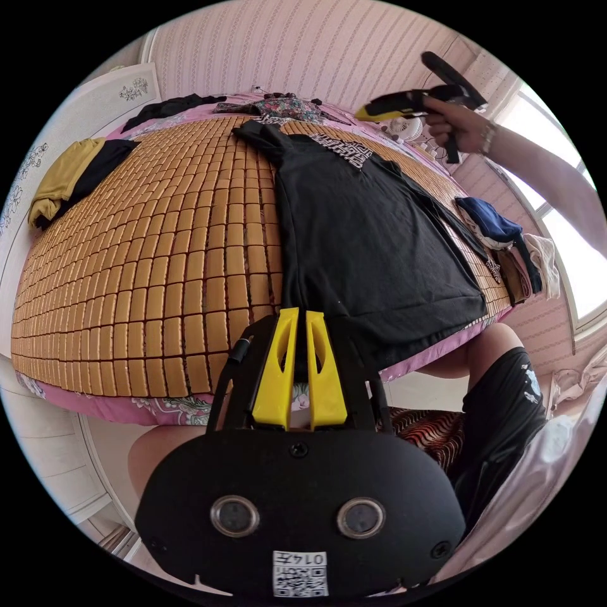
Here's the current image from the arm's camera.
**Question:** Along the viewing direction, how far away is point (x=357, y=273)?
**Answer:** The camera sees point (x=357, y=273) at a depth of 20.5 cm.

**Question:** Along the viewing direction, how far away is point (x=181, y=284)?
**Answer:** The camera sees point (x=181, y=284) at a depth of 15.7 cm.

**Question:** Along the viewing direction, how far away is point (x=429, y=239)?
**Answer:** The camera sees point (x=429, y=239) at a depth of 28.7 cm.

**Question:** Along the viewing direction, how far away is point (x=183, y=432)?
**Answer:** The camera sees point (x=183, y=432) at a depth of 12.4 cm.

**Question:** Along the viewing direction, how far away is point (x=337, y=203)?
**Answer:** The camera sees point (x=337, y=203) at a depth of 24.7 cm.

